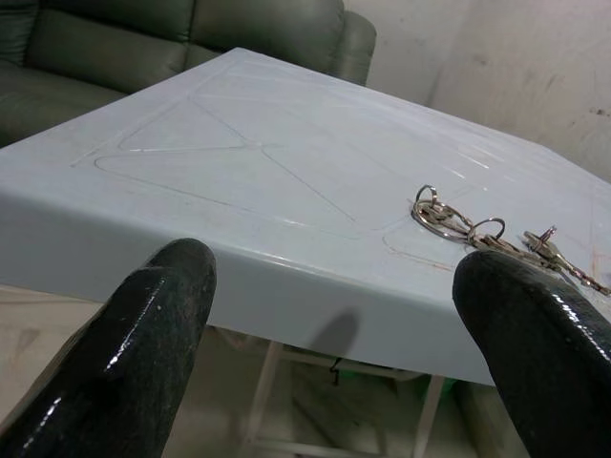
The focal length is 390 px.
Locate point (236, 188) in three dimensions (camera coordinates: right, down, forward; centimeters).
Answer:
(-4.0, -2.3, 20.6)

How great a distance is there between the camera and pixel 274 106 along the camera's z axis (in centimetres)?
41.3

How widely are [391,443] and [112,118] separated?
3.039 ft

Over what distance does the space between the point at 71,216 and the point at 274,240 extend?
0.259 feet

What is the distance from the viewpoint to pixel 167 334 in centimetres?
6.9

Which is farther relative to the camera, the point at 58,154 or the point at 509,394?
the point at 58,154

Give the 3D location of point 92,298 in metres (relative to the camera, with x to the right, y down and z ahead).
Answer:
(-0.088, 0.027, 0.154)

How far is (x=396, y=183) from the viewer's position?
1.004ft

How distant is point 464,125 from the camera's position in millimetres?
781

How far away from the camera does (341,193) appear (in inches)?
9.81

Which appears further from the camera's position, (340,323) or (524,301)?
(340,323)

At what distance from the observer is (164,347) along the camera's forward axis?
0.068 metres

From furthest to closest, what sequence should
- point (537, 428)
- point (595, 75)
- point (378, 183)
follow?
point (595, 75), point (378, 183), point (537, 428)

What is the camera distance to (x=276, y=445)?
78.5 centimetres

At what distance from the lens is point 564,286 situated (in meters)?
0.074

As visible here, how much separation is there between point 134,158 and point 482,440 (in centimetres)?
109.4

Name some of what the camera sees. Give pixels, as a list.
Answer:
- key rings [450, 218]

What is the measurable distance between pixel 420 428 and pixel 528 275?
2.707ft
